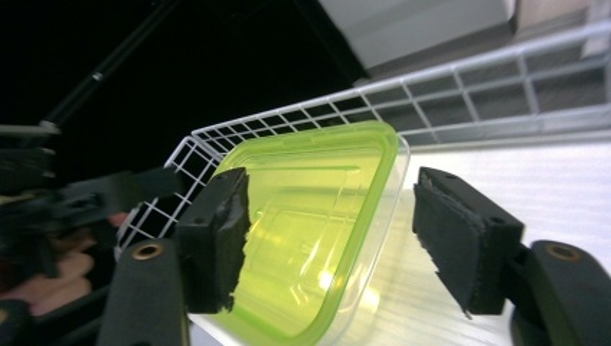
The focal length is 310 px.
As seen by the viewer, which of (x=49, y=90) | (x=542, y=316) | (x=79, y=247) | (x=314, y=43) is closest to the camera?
(x=542, y=316)

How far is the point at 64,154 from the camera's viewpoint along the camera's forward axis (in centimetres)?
92.2

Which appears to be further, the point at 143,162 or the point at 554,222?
the point at 143,162

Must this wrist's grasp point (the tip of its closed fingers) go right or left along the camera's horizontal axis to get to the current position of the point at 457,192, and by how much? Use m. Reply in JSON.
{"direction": "right", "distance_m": 0.030}

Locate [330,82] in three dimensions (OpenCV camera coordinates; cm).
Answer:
(11.7, -40.8, 142.5)

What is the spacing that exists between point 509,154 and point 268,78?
1.35 metres

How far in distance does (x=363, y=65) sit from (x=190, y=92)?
1.13 meters

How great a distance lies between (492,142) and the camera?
0.17 m

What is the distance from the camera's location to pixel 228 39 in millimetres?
1265

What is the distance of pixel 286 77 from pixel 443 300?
56.36 inches

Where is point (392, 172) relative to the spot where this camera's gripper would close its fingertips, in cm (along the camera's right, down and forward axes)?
(2.8, -0.7, 1.8)

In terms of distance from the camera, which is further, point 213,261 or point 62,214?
point 62,214

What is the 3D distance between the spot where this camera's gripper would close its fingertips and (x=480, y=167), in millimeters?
95

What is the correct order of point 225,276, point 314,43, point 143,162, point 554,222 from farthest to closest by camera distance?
point 314,43 > point 143,162 > point 554,222 > point 225,276

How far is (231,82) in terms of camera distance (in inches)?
50.94

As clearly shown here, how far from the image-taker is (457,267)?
2.96 inches

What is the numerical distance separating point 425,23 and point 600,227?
65.95 inches

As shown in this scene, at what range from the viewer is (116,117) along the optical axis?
3.325 ft

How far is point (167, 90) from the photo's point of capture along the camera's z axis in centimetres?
112.5

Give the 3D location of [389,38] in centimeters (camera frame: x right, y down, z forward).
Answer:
(45.5, -72.1, 167.4)

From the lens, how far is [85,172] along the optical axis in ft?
3.16

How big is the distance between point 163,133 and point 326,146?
1.09m

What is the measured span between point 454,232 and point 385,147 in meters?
0.07

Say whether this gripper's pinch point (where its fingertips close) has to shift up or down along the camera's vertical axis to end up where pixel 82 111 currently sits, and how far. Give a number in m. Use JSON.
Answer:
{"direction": "up", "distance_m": 0.192}

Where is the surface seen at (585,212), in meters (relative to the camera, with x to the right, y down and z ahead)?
(0.111, 0.016, 0.123)

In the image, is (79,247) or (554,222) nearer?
(554,222)

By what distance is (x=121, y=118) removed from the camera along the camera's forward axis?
1025 millimetres
